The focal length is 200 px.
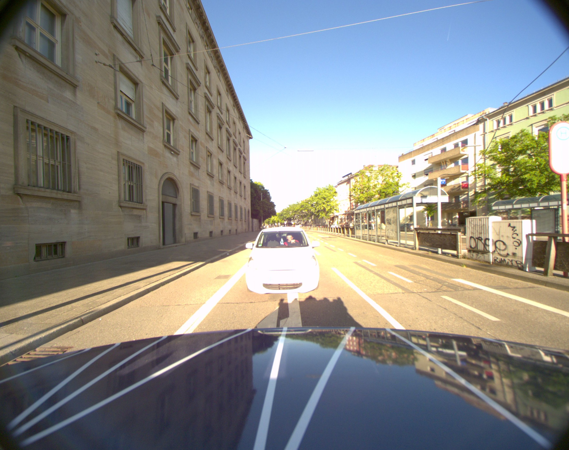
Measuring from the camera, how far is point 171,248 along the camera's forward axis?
12473 mm

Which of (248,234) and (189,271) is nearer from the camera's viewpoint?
(189,271)

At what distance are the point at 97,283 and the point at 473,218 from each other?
1912 inches

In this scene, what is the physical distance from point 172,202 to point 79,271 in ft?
24.0

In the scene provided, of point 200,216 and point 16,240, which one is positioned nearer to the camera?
point 16,240

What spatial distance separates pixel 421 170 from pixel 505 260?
39.5 meters

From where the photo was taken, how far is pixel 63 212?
670 centimetres

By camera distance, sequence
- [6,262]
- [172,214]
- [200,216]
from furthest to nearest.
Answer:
[200,216]
[172,214]
[6,262]

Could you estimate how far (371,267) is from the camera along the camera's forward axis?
7.41 meters

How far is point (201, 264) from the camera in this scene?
27.9ft

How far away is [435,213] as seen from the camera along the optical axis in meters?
35.4

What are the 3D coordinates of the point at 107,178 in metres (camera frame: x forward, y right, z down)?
(8.34, -7.46, -2.02)

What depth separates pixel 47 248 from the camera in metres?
6.45

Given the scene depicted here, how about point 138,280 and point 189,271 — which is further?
point 189,271

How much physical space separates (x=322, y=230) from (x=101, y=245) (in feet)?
95.2

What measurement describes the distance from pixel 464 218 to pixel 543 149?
17.3m

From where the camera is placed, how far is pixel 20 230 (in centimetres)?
558

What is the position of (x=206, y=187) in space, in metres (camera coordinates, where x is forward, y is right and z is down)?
(18.68, -7.36, -3.69)

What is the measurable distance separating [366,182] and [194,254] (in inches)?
1499

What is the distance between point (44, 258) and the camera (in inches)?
246

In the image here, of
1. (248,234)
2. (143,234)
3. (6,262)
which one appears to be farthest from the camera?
(248,234)

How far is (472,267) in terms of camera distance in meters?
6.37

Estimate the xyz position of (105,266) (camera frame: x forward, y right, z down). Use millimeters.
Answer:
(7703, -6945, 1504)
